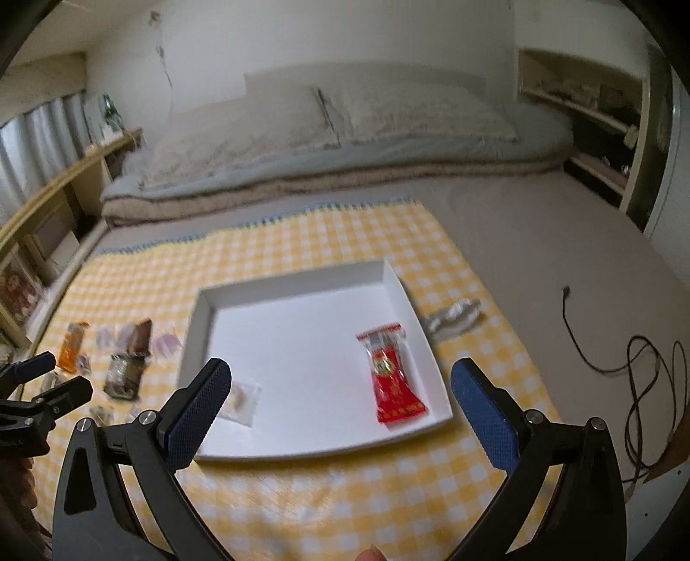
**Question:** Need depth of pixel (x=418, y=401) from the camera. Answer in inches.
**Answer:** 11 in

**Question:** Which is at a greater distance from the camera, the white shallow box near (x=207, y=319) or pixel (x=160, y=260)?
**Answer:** pixel (x=160, y=260)

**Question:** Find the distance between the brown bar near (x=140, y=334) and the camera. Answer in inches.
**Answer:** 15 in

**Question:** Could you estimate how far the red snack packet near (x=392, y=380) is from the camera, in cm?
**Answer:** 29 cm

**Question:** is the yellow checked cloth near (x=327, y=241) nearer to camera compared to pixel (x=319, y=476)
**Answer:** nope

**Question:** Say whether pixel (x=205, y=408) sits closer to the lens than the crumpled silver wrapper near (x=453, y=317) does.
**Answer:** yep

